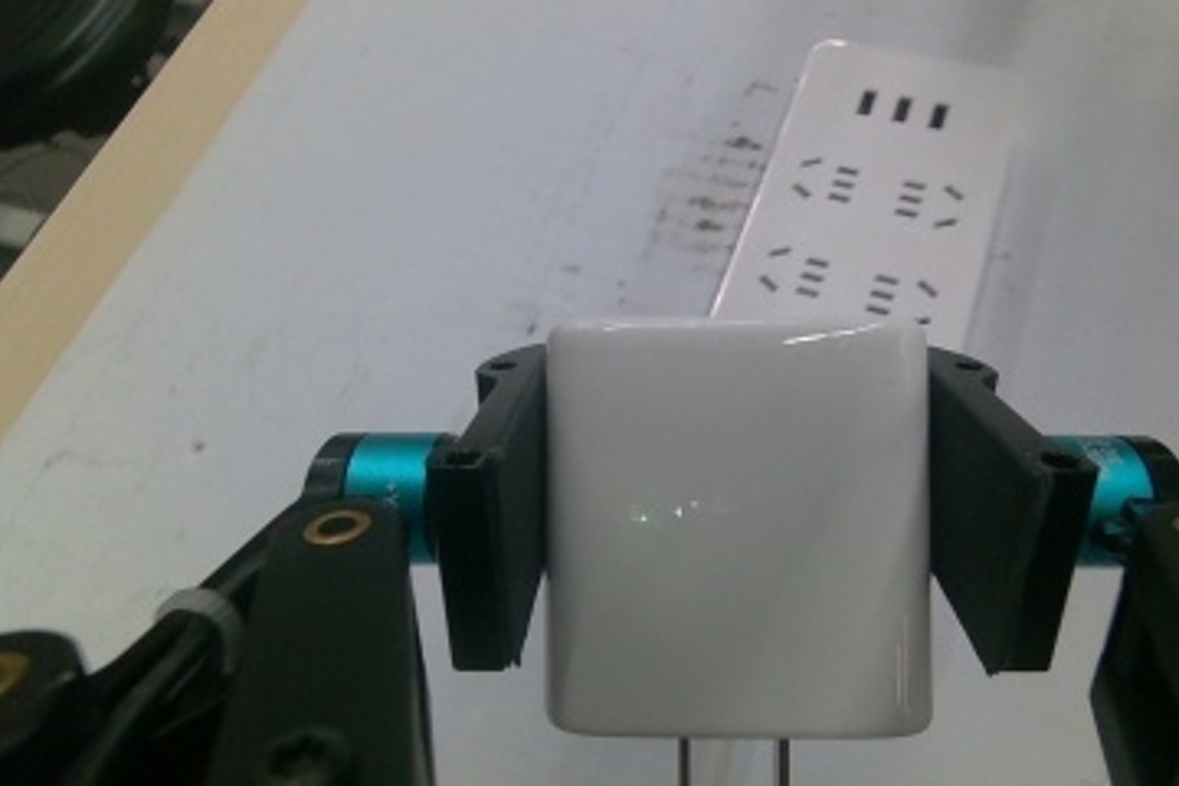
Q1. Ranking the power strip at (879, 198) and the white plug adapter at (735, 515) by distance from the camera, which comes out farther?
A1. The power strip, I'd say.

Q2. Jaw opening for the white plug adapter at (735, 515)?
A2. The white plug adapter at (735, 515): about 4.8 centimetres.

